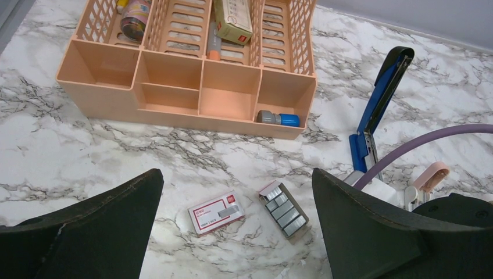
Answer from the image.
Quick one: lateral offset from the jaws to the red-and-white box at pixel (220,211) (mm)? left by 31
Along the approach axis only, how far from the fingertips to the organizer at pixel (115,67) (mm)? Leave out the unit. 231
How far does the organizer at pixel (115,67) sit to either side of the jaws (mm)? left by 181
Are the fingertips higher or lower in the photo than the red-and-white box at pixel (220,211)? higher
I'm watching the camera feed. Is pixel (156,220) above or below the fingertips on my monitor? below
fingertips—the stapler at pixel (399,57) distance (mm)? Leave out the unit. 328
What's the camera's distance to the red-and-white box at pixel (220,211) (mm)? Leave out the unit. 335
